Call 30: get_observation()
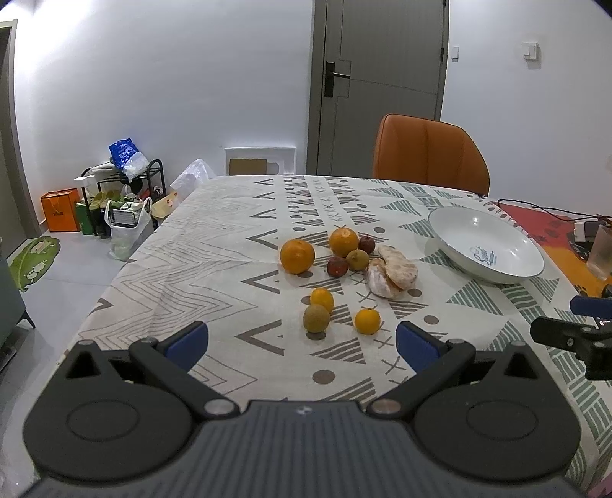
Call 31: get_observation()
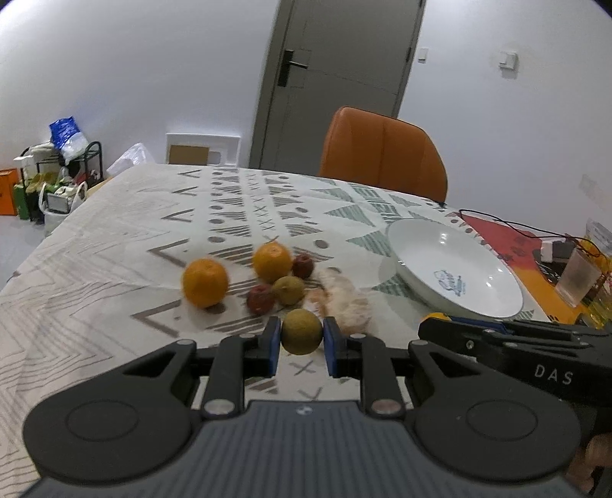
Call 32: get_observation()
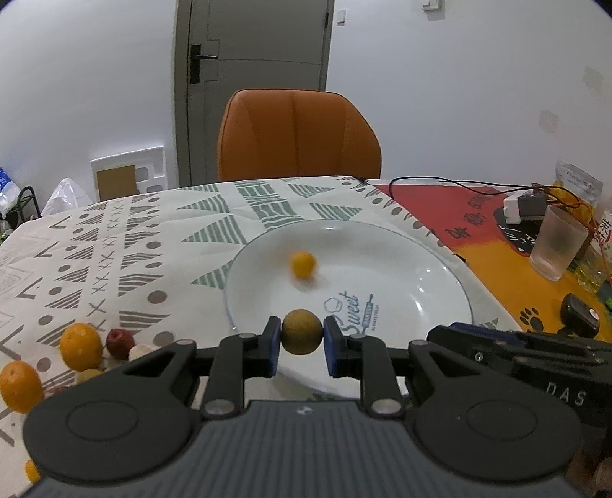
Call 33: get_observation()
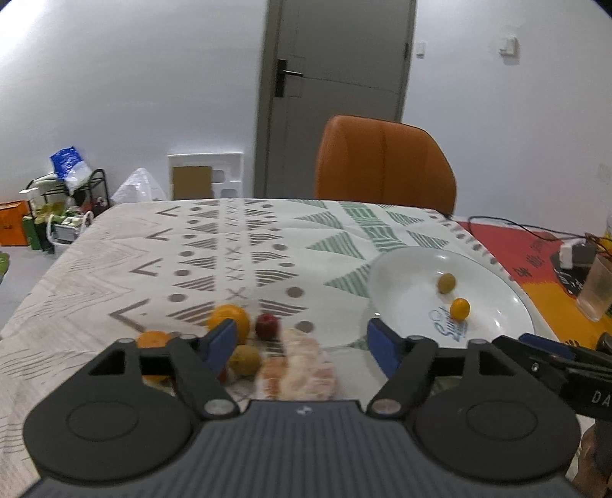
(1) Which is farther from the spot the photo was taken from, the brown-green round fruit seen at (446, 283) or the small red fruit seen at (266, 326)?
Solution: the brown-green round fruit
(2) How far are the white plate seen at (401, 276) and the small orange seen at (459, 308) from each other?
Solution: 8.0 centimeters
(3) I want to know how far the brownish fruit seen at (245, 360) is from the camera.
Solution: 20.8 centimeters
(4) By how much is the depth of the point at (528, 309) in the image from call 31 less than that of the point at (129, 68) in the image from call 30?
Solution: 100.2 centimeters
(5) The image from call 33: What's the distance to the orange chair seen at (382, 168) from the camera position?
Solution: 79.6 centimeters
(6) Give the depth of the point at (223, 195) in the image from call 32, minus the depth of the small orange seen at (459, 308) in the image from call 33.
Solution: 14.9 centimeters
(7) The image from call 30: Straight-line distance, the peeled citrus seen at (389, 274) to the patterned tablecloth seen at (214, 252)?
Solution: 21.9 centimeters
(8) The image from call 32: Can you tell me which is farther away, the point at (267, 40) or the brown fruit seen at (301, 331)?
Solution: the point at (267, 40)
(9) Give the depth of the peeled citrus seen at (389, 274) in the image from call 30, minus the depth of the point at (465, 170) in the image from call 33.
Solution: -79.8 centimeters
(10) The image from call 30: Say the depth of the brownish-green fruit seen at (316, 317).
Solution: 25.4 centimeters
